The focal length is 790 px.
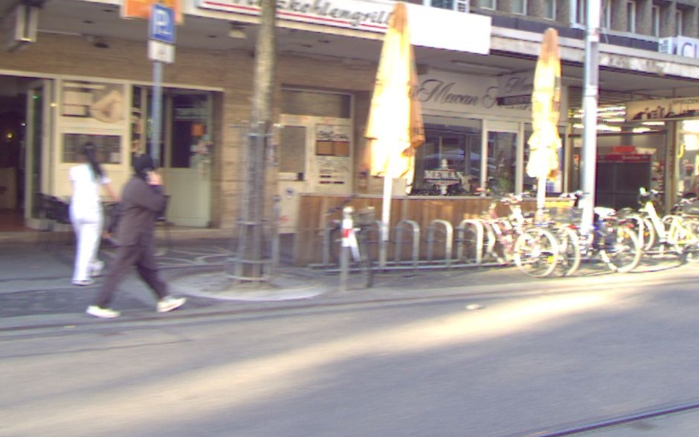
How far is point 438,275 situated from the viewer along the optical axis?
34.8 feet

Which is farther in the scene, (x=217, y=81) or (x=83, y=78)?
(x=217, y=81)

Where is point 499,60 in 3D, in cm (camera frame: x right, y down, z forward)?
(292, -297, 1548)

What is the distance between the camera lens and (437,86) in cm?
1621

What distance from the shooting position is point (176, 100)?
13923 millimetres

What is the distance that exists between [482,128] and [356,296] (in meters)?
8.92

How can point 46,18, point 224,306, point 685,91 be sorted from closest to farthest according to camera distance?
1. point 224,306
2. point 46,18
3. point 685,91

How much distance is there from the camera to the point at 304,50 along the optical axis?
14377 mm

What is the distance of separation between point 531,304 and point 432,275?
6.77 ft

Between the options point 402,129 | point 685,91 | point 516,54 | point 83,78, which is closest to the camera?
point 402,129

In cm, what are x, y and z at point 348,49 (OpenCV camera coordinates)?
(-2, -299, 1445)

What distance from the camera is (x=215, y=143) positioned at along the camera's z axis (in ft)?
44.8

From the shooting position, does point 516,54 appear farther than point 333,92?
No

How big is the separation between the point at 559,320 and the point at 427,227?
13.6 ft

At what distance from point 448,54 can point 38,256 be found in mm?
8195

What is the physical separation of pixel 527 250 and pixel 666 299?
2.11 metres

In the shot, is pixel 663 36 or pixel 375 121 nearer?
pixel 375 121

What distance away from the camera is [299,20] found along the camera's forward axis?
443 inches

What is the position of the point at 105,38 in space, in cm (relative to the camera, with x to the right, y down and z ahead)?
(-389, -277, 1233)

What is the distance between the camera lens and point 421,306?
8.42 m

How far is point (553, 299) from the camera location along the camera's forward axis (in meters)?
9.33

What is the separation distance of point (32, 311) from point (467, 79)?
11.5m

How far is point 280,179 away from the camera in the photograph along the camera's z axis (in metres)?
14.9
